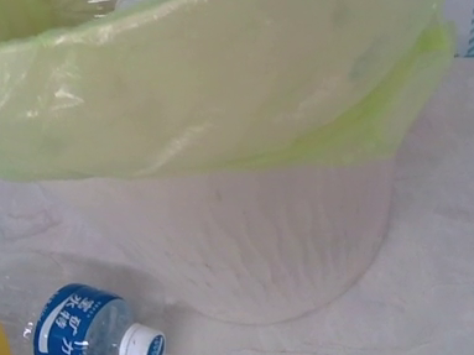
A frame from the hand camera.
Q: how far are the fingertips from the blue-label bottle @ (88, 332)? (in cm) 28.7
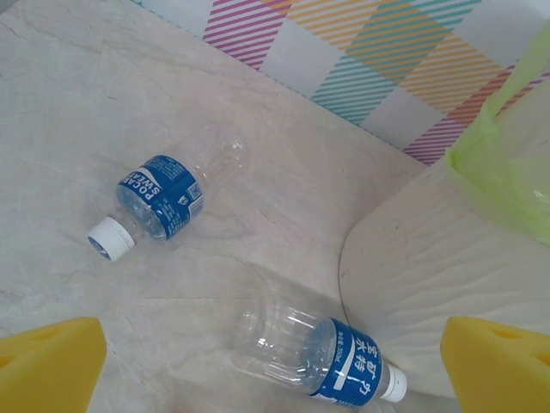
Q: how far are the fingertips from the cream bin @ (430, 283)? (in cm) 21.1
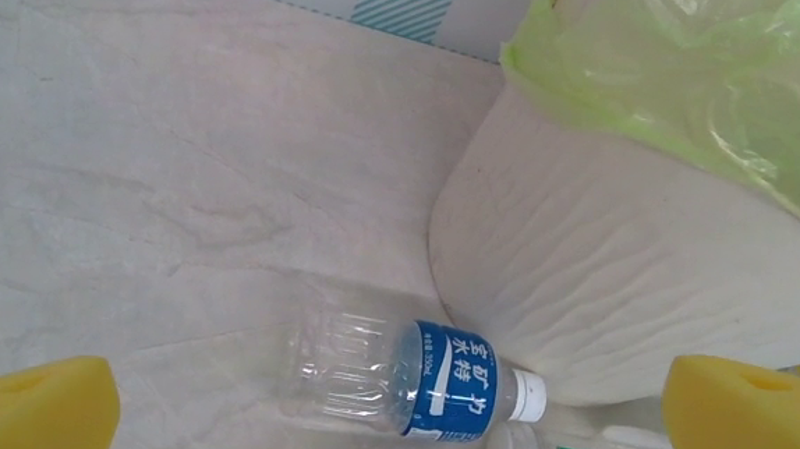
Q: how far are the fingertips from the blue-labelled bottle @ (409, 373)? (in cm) 22.9
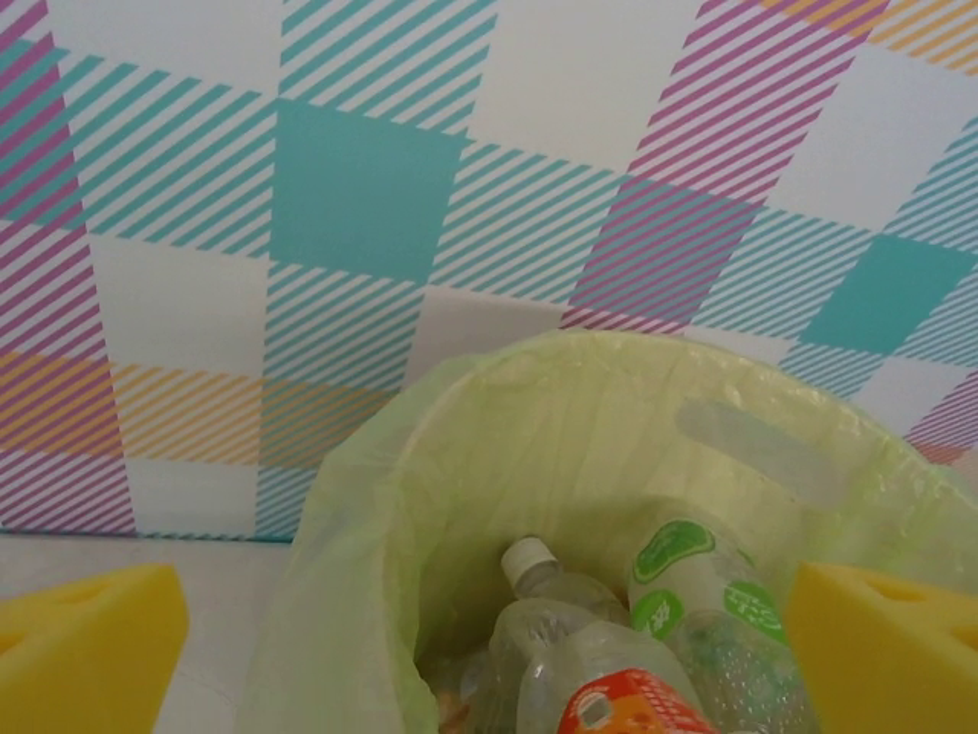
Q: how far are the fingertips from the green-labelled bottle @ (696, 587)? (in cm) 20.4
